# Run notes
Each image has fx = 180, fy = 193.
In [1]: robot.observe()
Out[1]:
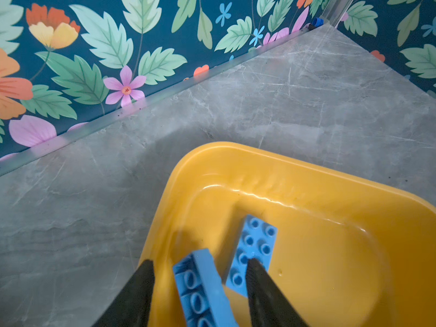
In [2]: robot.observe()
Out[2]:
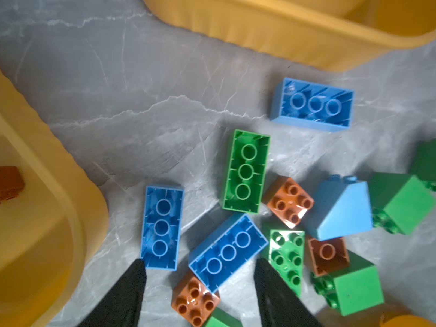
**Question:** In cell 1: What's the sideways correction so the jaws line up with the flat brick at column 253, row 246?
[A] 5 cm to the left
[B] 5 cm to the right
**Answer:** B

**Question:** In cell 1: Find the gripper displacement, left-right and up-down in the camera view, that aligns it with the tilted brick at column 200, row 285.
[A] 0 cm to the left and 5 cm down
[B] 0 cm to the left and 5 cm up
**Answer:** A

